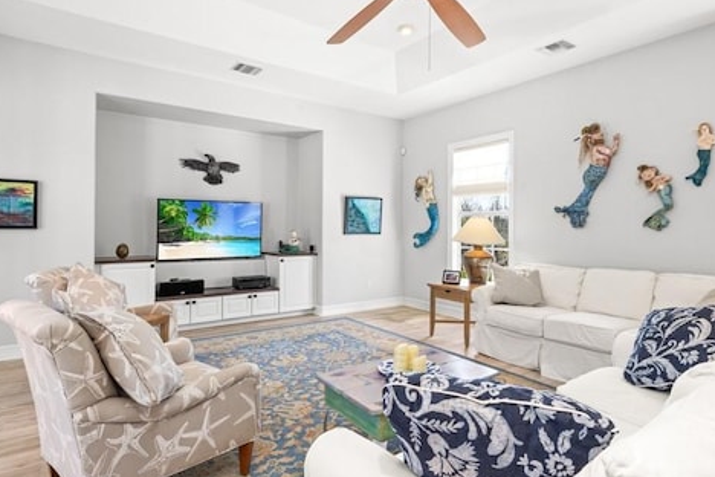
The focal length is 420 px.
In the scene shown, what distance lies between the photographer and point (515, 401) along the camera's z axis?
852 millimetres

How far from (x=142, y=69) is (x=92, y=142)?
928 mm

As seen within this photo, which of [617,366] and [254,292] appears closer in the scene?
[617,366]

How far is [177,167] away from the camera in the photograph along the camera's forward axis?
5280mm

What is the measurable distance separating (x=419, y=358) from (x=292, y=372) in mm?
1561

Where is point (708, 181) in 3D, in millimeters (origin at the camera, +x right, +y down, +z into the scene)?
(2860, -474, 3417)

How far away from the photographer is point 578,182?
14.0 ft

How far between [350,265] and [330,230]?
617 millimetres

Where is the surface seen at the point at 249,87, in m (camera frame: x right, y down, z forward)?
(-1.30, -1.82, 4.98)

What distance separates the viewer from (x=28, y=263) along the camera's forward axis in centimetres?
382

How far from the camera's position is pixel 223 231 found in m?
5.44

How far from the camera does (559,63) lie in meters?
4.19

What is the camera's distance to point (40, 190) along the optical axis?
3864 millimetres

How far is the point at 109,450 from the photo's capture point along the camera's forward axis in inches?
62.2

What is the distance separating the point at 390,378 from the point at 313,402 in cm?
204

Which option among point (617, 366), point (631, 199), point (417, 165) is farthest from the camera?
point (417, 165)

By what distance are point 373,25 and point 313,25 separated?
60 cm

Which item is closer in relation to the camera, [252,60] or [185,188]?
[252,60]

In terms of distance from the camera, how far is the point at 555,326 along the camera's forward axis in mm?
3419

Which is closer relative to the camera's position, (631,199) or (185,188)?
(631,199)

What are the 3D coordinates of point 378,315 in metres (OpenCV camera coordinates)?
(0.27, 1.03, 5.70)

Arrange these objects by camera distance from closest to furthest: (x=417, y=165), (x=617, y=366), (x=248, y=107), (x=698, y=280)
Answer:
(x=617, y=366)
(x=698, y=280)
(x=248, y=107)
(x=417, y=165)

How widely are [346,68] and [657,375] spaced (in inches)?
159
